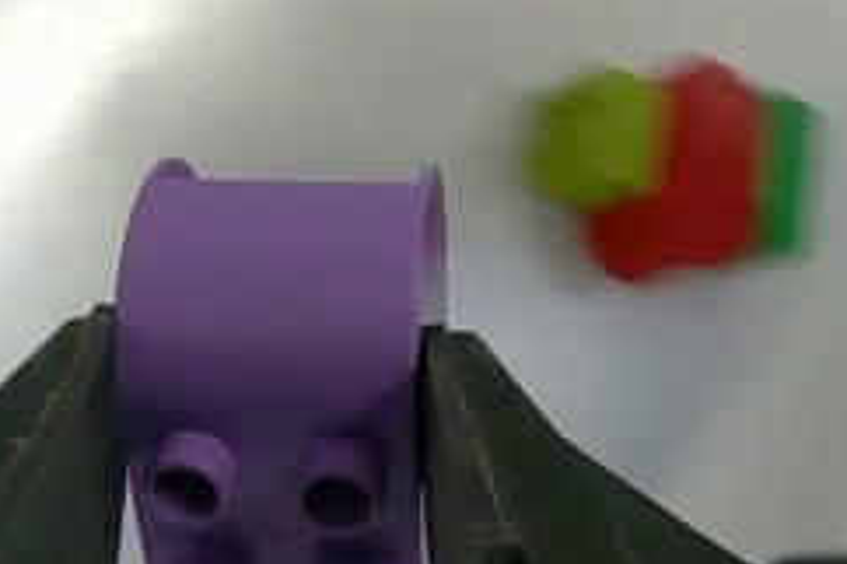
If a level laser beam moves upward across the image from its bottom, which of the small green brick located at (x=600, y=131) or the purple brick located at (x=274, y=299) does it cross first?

the purple brick

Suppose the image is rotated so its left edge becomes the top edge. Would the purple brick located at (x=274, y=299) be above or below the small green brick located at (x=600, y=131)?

above

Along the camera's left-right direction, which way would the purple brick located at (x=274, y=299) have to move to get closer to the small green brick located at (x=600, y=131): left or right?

right

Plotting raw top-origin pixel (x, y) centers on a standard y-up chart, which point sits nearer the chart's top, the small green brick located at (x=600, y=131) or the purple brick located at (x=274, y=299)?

the purple brick

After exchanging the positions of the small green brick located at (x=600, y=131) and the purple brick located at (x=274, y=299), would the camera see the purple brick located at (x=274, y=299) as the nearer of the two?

no

